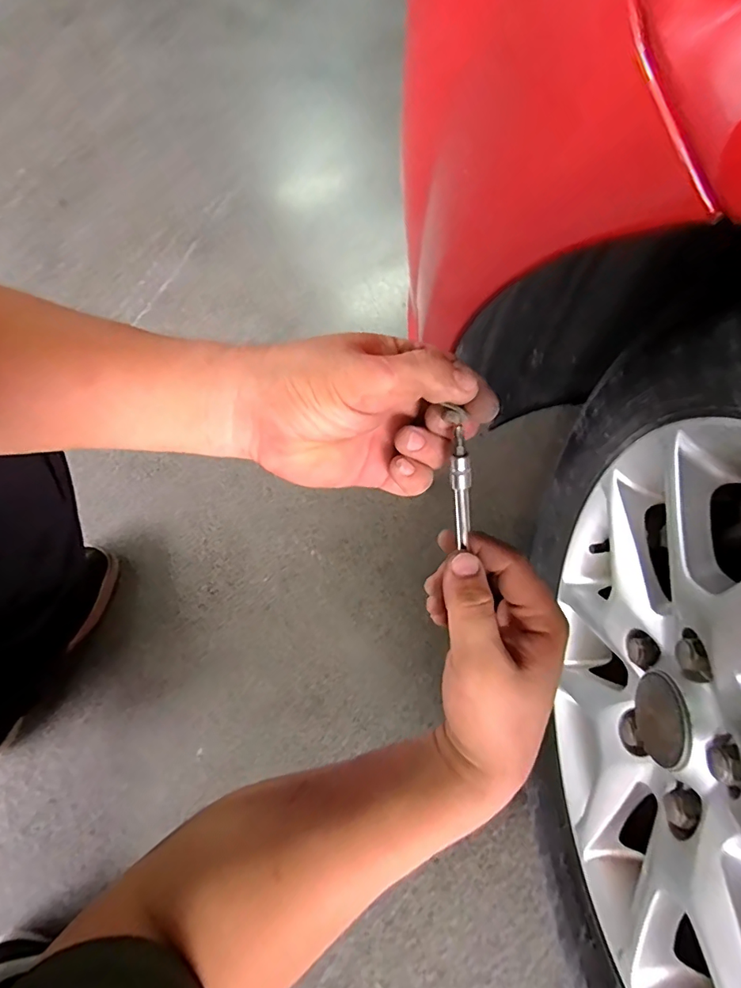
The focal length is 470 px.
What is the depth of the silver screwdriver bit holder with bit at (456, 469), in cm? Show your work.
Opposite edges: (454, 405), (467, 549)
True span: about 8.1 cm
Span in the image = sqrt((467 - 454)^2 + (549 - 405)^2) = 145 px
Distance = focal length * true span / span in the image = 470 * 8.1 / 145 = 26.3 cm
